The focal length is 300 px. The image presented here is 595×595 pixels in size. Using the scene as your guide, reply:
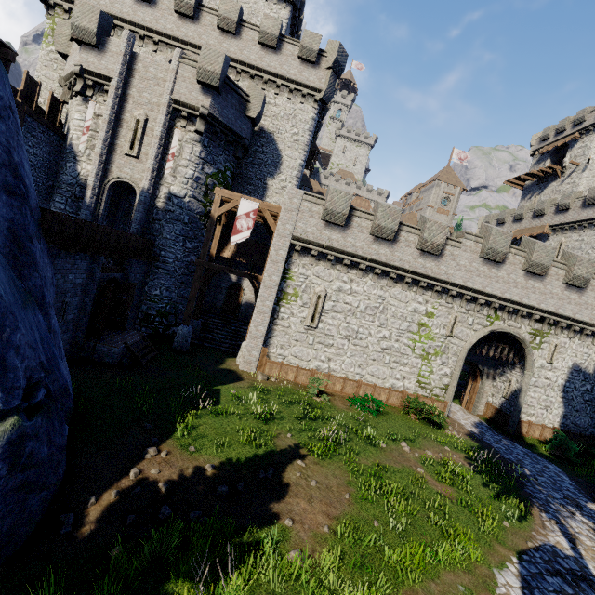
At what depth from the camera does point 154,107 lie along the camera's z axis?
58.7 ft

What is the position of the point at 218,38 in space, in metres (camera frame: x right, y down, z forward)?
(-5.71, -18.59, 21.36)

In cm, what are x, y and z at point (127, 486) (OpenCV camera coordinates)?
(-406, 453, 712)

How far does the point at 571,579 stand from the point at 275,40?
30786mm

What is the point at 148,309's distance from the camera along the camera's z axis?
18844mm

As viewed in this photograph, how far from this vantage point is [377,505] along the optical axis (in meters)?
9.13

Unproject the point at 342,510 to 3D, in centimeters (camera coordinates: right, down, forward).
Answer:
(129, 609, 849)

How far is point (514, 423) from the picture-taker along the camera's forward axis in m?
19.7

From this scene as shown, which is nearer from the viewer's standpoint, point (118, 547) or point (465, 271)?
point (118, 547)

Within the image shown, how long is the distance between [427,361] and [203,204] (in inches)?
697

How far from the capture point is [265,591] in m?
5.66

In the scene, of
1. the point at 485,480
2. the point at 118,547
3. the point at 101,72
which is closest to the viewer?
the point at 118,547

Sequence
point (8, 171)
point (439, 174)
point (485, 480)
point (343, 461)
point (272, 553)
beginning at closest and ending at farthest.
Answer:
1. point (272, 553)
2. point (8, 171)
3. point (343, 461)
4. point (485, 480)
5. point (439, 174)

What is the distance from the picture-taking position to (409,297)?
1847cm

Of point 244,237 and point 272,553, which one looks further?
point 244,237

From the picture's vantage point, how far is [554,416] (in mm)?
20234

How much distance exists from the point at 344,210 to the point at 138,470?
47.7 ft

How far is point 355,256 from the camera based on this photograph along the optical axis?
17.4 meters

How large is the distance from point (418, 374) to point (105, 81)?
2570 centimetres

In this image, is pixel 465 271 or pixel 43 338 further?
pixel 465 271

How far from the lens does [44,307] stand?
27.4ft

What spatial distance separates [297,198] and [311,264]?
3800 millimetres

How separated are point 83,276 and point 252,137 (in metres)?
16.2
